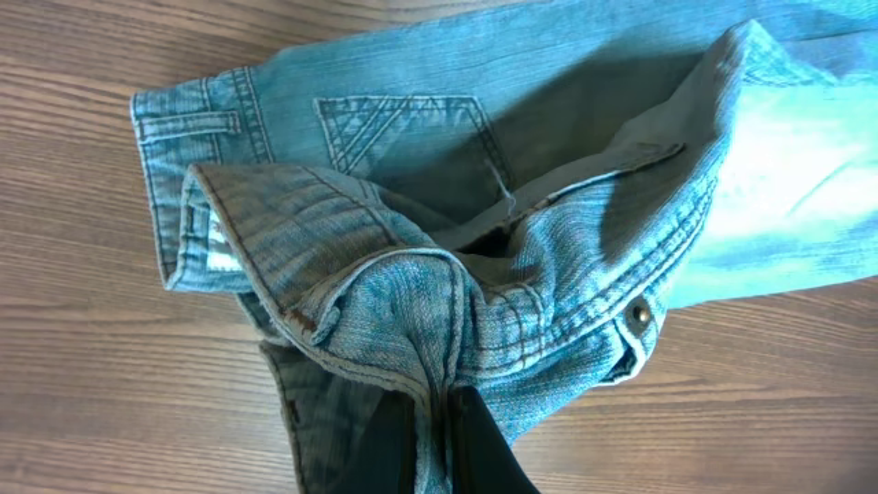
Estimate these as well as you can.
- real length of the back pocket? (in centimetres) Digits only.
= 11.3
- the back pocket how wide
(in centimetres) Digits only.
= 6.6
